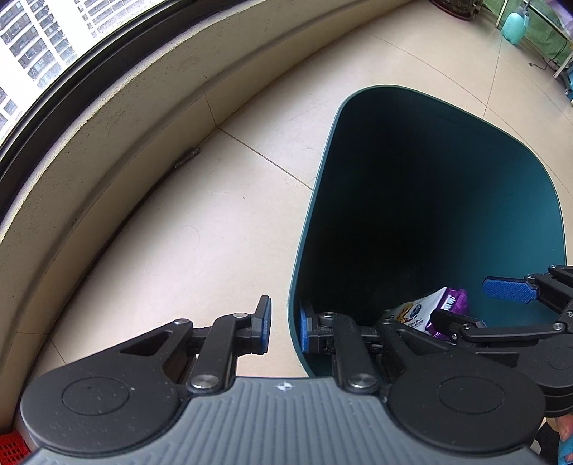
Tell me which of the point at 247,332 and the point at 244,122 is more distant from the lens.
Seen from the camera, of the point at 247,332 and the point at 244,122 the further one is the point at 244,122.
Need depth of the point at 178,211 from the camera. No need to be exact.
The estimated depth of the point at 178,211 from the camera is 42 cm.
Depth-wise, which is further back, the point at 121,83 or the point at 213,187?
Of the point at 121,83 and the point at 213,187, the more remote from the camera is the point at 213,187.
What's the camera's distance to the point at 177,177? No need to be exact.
The photo places the point at 177,177 at a depth of 43 cm.
